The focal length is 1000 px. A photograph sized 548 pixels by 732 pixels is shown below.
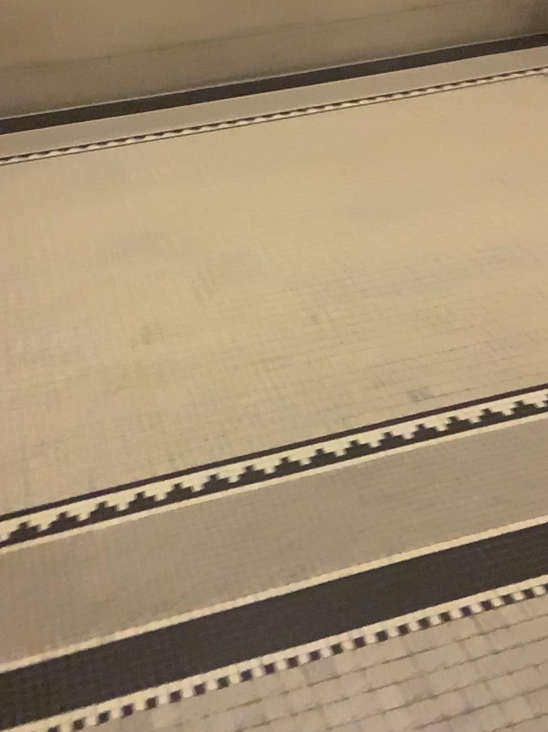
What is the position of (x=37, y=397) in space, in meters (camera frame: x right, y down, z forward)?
(-0.58, 0.07, 2.47)

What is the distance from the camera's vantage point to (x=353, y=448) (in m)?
2.20

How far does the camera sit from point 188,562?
1.94m

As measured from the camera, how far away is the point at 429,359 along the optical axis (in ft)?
8.10

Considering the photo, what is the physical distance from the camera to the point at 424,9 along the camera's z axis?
191 inches

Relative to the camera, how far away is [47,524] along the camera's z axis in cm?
206

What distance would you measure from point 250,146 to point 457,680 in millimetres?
2705

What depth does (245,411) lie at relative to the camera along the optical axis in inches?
92.4

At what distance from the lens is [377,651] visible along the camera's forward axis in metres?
1.71

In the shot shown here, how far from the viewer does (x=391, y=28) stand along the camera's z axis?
485 cm

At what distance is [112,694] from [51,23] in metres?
3.51

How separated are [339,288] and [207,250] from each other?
511mm

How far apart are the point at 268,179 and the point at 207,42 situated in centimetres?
137

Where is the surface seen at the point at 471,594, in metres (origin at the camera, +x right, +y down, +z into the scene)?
(0.35, 0.40, 1.80)

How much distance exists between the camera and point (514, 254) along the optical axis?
292 cm

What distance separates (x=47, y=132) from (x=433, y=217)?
195 centimetres

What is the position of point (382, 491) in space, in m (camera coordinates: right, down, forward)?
(0.22, 0.25, 2.07)
